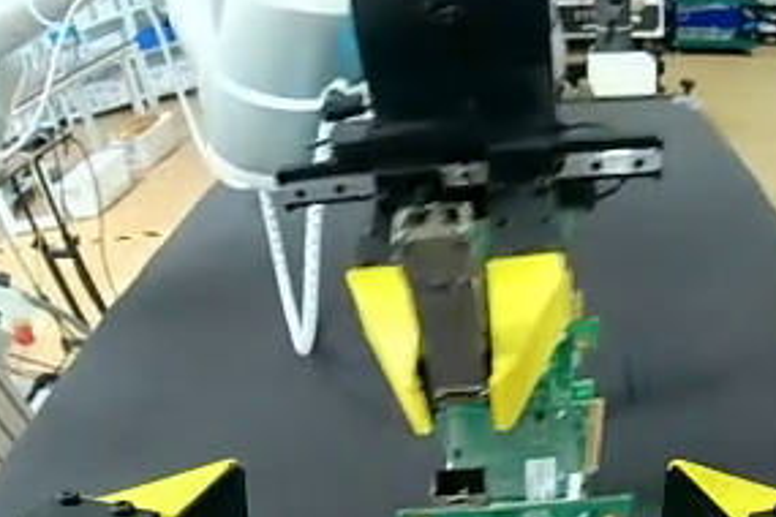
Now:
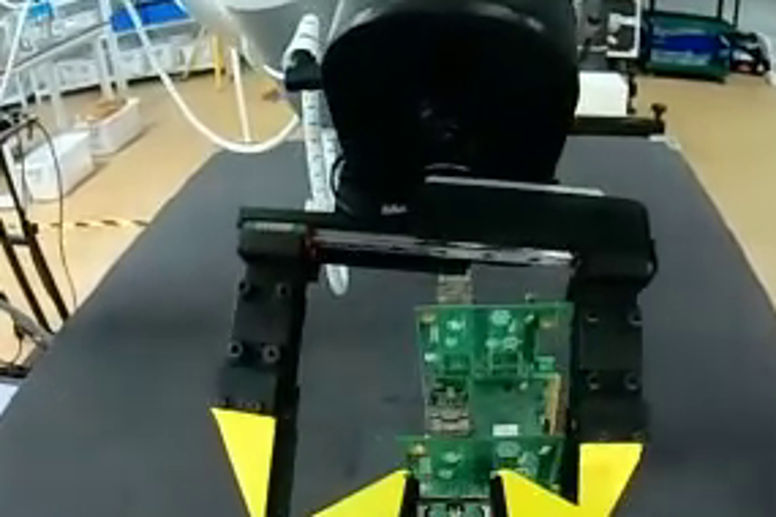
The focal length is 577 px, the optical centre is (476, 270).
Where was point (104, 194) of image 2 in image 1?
[143, 208]
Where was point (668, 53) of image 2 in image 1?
[693, 29]
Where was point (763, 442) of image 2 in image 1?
out of view
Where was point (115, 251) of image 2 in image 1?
[151, 251]
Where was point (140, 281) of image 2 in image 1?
[174, 275]
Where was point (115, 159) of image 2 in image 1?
[152, 173]
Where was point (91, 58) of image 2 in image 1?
[120, 78]
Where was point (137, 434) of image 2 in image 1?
[175, 409]
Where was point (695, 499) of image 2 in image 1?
[725, 439]
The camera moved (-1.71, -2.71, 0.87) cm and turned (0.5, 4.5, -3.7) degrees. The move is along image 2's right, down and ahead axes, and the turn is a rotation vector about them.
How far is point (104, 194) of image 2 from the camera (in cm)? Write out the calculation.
Match in image 1: (143, 208)
Lens distortion: too large to triangulate
Depth ≈ 248.9 cm
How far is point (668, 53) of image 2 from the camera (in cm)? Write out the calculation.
Match in image 1: (693, 29)
Lens distortion: too large to triangulate
Depth ≈ 353.0 cm
